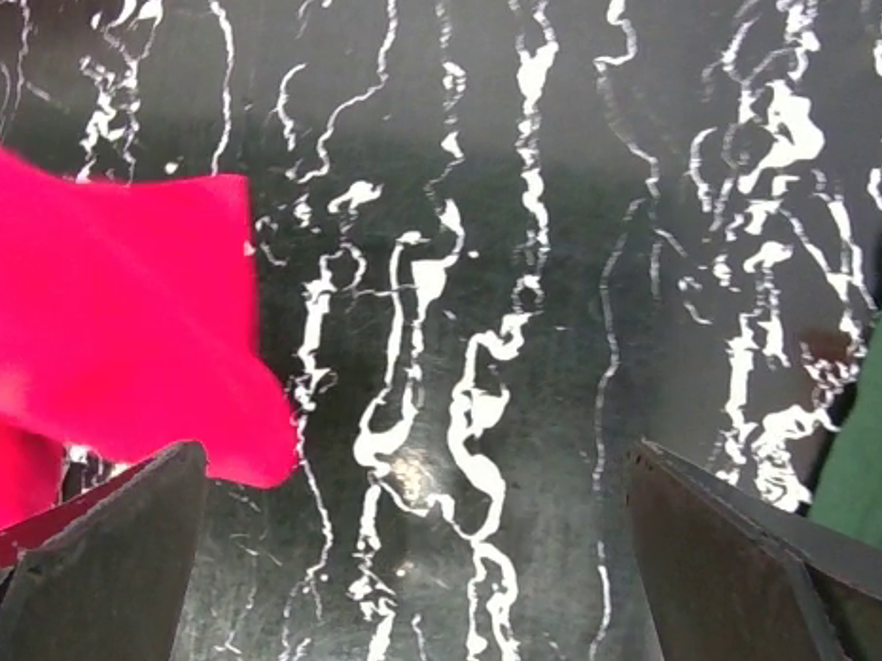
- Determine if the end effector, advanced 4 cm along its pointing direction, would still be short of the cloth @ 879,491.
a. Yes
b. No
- a.
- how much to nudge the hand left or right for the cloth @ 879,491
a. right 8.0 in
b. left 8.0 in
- a.
